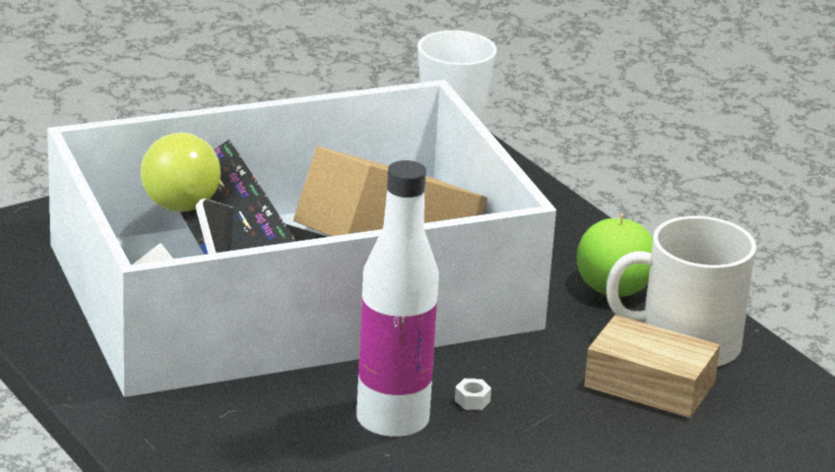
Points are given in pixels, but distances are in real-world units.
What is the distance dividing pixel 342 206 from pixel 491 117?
2.180 meters

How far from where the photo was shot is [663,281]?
203.5 cm

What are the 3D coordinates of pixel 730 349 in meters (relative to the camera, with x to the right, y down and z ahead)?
(0.270, 0.098, 2.061)

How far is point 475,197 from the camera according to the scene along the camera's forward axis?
214.1 cm

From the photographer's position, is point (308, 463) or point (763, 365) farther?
point (763, 365)

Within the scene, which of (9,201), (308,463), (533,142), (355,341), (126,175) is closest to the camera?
(308,463)

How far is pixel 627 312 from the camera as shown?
2.074 meters

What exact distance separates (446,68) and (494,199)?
215mm

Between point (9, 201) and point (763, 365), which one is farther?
point (9, 201)

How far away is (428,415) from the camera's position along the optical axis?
1.962 meters

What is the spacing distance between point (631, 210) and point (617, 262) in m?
1.900

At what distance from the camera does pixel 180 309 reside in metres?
1.951

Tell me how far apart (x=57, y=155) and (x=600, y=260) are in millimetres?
487

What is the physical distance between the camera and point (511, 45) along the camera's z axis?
4.473 metres

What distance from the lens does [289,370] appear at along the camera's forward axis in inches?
79.55

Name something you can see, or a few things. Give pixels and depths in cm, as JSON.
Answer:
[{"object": "mug", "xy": [694, 281], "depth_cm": 201.6}, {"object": "block", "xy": [652, 366], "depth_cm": 198.6}]

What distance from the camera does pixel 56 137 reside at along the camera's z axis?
6.916ft

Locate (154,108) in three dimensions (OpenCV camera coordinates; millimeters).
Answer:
(-460, -223, 4172)
